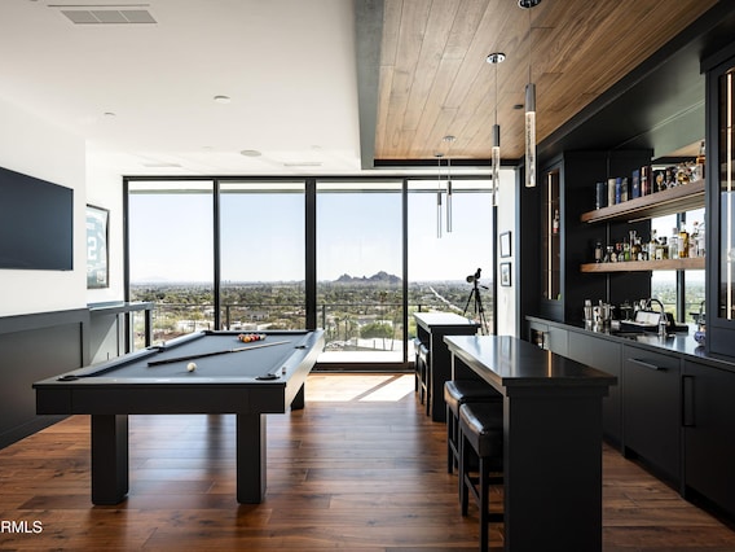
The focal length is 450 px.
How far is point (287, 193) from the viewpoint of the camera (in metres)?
6.45

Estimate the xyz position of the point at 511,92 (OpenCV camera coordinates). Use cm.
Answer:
(107, -135, 334)

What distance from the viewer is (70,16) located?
8.04ft

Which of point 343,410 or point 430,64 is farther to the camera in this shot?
point 343,410

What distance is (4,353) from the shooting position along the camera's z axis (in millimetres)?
3616

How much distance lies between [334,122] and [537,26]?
85.5 inches

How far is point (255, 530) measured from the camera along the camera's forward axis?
7.70 ft

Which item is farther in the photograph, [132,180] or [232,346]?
[132,180]

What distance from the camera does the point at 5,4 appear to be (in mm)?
2346

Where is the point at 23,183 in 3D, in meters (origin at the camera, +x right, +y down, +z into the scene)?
(-2.89, -0.78, 3.77)

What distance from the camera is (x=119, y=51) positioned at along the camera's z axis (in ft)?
9.31

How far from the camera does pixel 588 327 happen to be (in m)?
3.91

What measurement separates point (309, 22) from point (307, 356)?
2.10m

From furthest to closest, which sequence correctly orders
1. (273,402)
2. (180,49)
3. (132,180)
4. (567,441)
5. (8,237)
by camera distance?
(132,180)
(8,237)
(180,49)
(273,402)
(567,441)

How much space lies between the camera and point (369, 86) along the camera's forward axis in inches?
122

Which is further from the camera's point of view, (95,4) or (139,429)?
(139,429)

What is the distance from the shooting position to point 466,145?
15.6 feet

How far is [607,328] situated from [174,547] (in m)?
3.47

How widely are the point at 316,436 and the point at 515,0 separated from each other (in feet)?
10.7

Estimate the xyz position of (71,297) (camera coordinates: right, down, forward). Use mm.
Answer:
(-2952, 213, 4487)

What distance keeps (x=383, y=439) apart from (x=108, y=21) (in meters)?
3.33

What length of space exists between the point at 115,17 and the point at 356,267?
14.2 ft

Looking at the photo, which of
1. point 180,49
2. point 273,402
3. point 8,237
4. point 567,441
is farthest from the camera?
point 8,237
